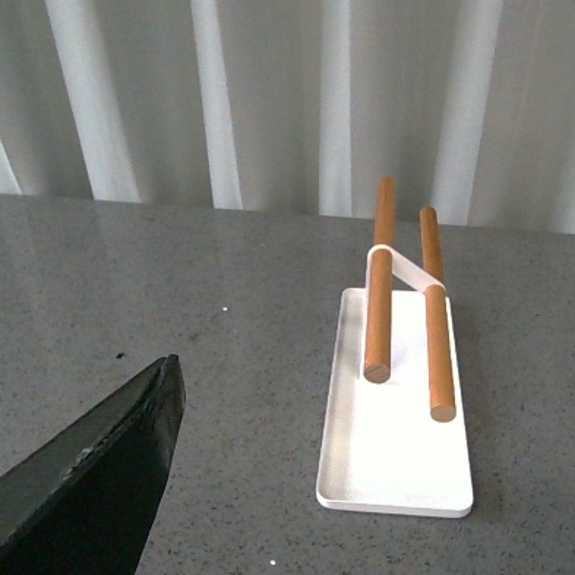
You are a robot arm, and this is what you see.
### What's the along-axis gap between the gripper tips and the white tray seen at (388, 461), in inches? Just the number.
8

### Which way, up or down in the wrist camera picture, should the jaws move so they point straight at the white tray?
down

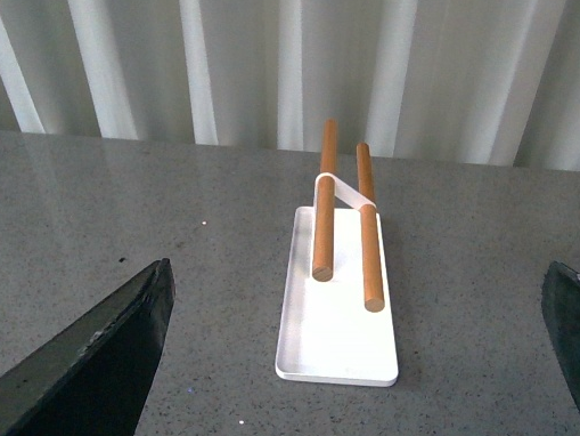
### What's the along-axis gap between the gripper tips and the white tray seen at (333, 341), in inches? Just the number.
8

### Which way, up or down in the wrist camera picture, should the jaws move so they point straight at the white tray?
down

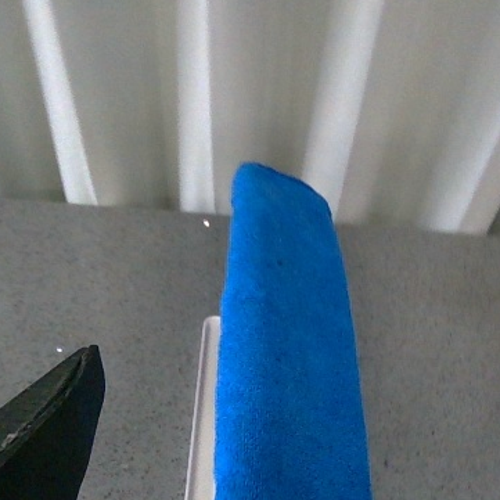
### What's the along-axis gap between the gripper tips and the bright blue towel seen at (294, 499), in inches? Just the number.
4

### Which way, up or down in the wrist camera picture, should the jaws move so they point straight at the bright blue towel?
down

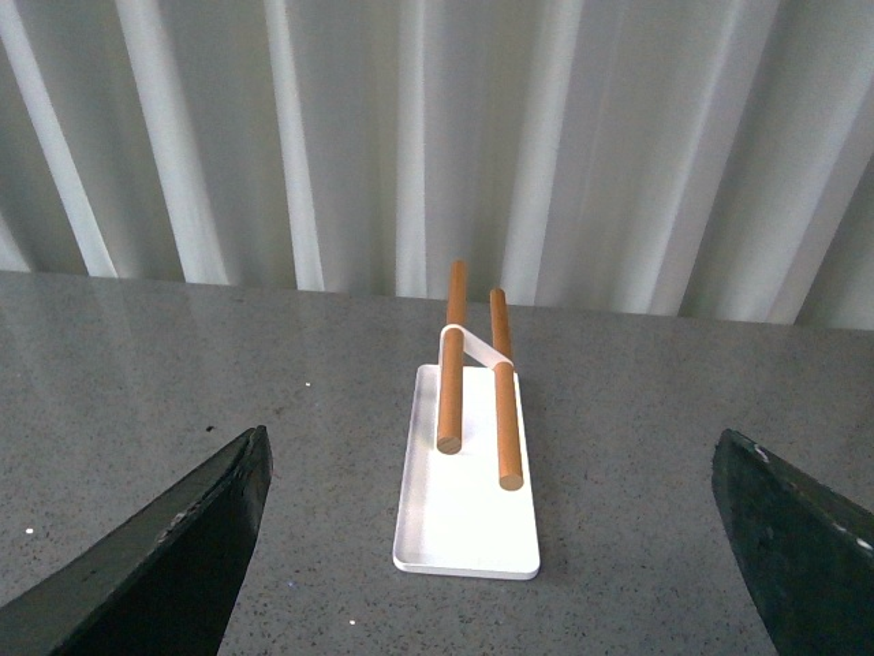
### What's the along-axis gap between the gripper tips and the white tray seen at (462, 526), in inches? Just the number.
8

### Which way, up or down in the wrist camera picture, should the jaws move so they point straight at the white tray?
down

